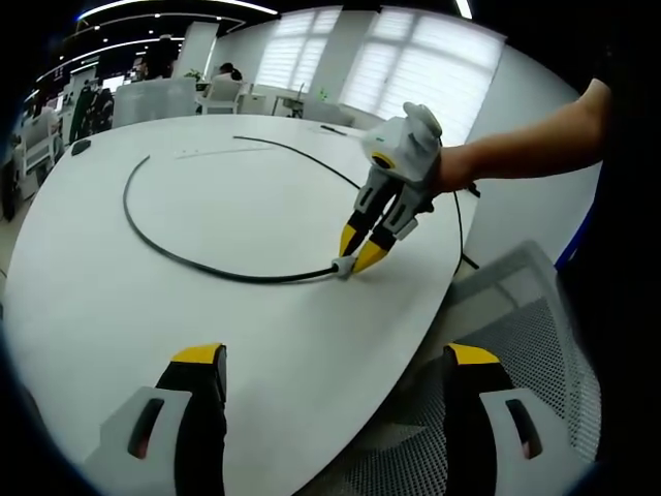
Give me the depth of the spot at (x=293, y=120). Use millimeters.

1147 mm.

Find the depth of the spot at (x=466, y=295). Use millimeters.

The camera is 313 mm from the spot at (x=466, y=295).

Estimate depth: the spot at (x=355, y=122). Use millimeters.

I'd say 2642 mm.

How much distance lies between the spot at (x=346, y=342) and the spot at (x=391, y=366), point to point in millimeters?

Around 55 mm, point to point.

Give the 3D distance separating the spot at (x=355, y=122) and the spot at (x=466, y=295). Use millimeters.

Close to 2969 mm.

